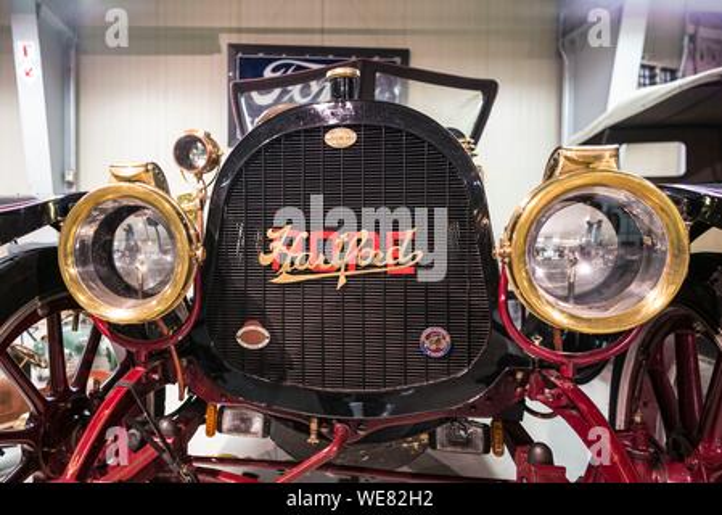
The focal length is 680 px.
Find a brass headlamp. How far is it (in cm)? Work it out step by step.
Pixel: (595, 245)
Edges: (539, 187), (658, 313)
Size in pixels = sqrt((658 - 539)^2 + (313 - 187)^2) = 173 px
Physical size: about 26.4 cm
Distance from the camera = focal length * physical size / size in pixels = 680 * 26.4 / 173 = 103.8 cm
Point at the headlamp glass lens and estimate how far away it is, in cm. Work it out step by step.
Pixel: (597, 251)
Edges: (529, 266), (666, 237)
Size in pixels = sqrt((666 - 529)^2 + (266 - 237)^2) = 140 px
Physical size: about 22.0 cm
Distance from the camera = focal length * physical size / size in pixels = 680 * 22.0 / 140 = 106.9 cm
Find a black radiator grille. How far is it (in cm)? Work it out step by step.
Pixel: (367, 303)
Edges: (245, 164), (451, 374)
Size in pixels = sqrt((451 - 245)^2 + (374 - 164)^2) = 294 px
Physical size: about 50.7 cm
Distance from the camera = focal length * physical size / size in pixels = 680 * 50.7 / 294 = 117.3 cm
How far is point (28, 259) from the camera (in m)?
1.28
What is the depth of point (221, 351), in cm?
120.1
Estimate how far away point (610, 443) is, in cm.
106.6
